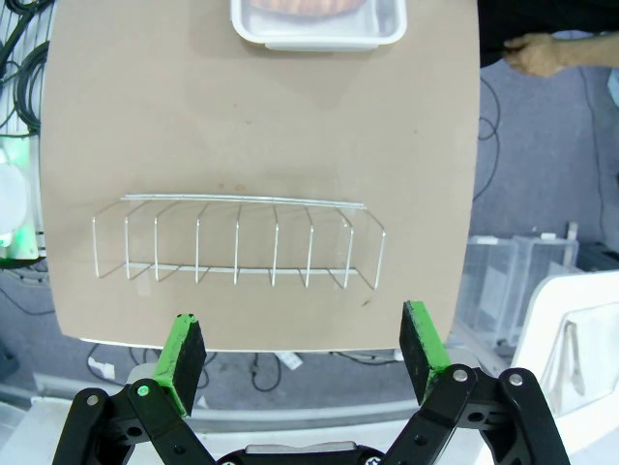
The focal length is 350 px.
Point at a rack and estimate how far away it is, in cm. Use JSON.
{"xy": [327, 230], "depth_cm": 43.9}
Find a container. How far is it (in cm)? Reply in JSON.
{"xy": [377, 23], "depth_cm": 38.4}
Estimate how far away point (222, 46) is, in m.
0.370
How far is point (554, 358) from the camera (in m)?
0.556
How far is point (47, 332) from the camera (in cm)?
132.4
